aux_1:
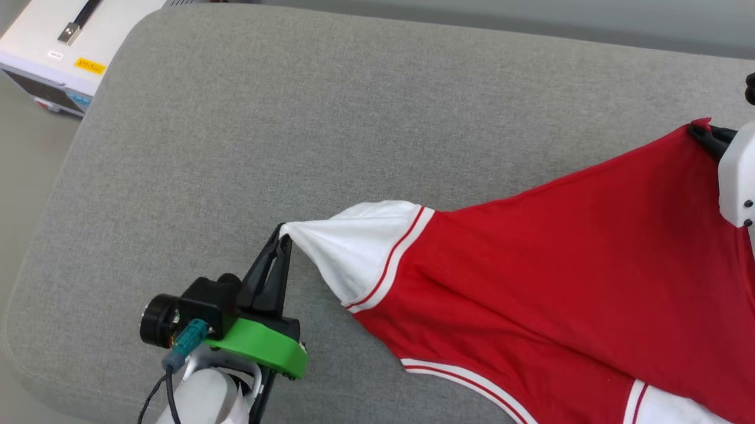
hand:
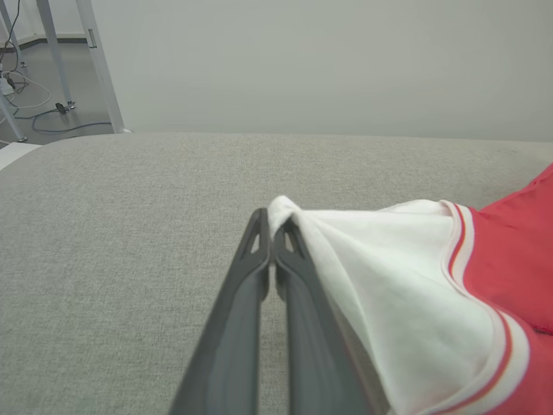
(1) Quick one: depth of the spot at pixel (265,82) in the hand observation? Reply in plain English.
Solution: Around 58.1 cm.
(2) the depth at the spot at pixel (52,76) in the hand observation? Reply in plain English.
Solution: Maybe 166.6 cm.
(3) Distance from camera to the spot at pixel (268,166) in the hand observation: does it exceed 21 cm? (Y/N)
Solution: Y
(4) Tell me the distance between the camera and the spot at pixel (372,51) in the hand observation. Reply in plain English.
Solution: It's 54.5 cm away.
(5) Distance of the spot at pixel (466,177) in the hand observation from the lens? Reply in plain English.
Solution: That's 33.8 cm.
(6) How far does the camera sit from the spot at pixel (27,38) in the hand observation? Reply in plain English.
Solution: 207.0 cm.
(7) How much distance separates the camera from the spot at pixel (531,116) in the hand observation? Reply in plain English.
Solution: It's roughly 63.9 cm from the lens.
